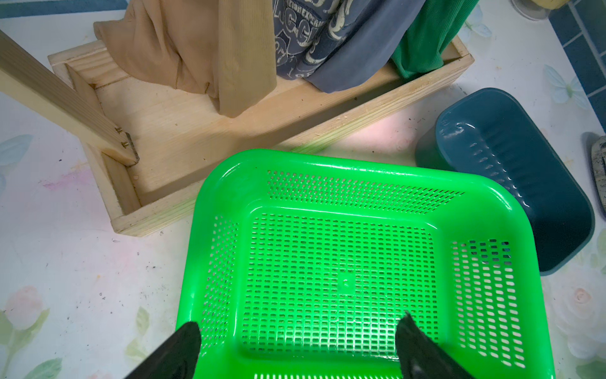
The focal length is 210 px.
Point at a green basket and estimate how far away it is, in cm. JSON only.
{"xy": [229, 171], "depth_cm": 21.8}
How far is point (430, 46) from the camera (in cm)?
28.1
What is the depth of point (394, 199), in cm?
28.3
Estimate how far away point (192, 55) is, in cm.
27.5
